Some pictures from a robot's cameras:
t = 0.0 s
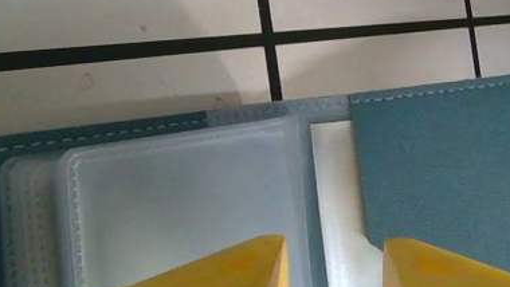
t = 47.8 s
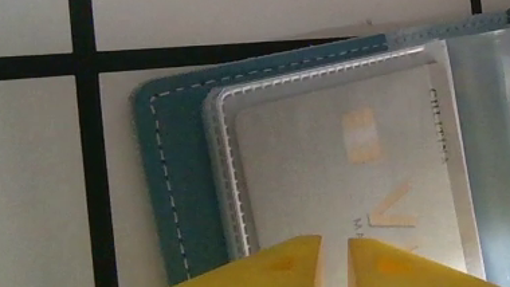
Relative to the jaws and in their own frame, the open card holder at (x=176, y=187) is 3.0 cm left, 0.8 cm up and 1.1 cm forward.
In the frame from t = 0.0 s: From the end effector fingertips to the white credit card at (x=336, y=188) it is 5.5 cm.
